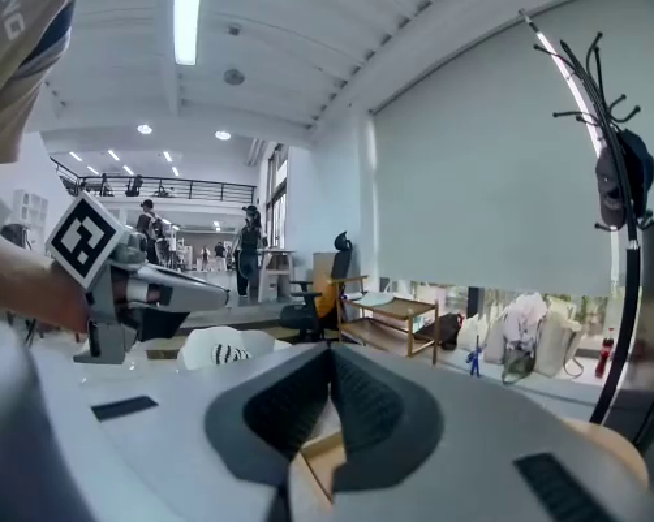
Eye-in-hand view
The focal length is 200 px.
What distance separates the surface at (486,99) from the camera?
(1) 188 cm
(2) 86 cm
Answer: 2
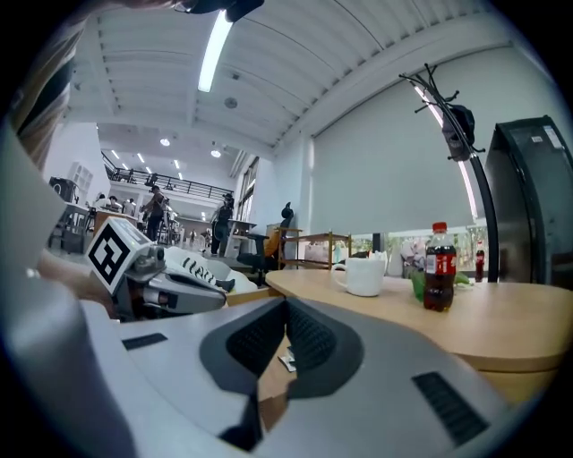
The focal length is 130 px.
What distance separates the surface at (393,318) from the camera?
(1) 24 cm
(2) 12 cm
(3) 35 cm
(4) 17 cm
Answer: 4
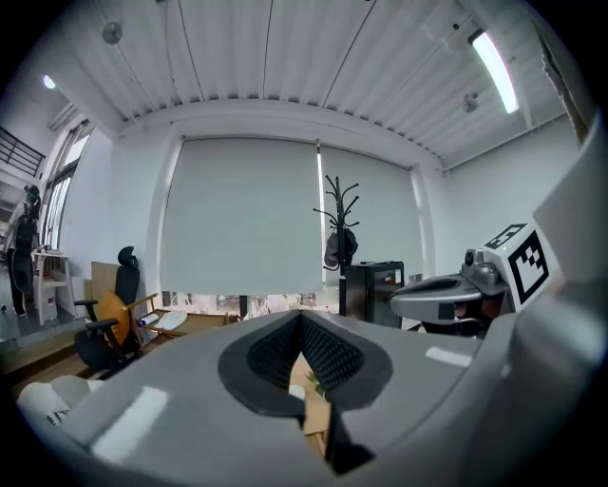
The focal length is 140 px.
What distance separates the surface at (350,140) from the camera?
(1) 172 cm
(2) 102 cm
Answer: 1
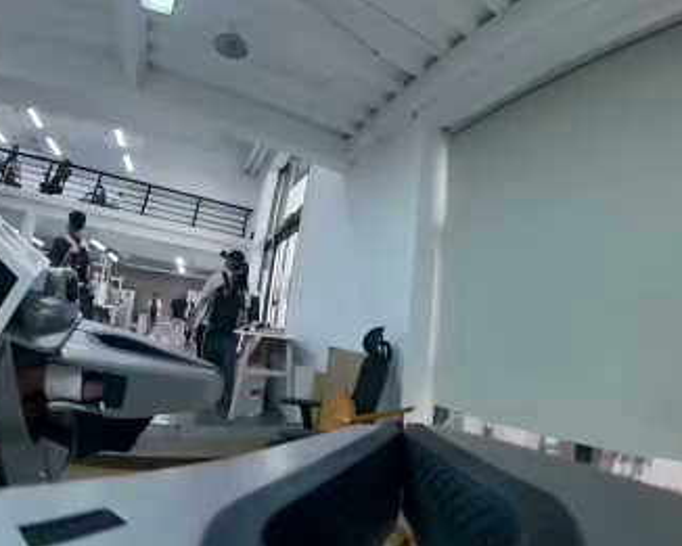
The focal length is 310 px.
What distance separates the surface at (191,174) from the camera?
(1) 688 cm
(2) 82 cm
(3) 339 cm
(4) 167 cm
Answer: 1
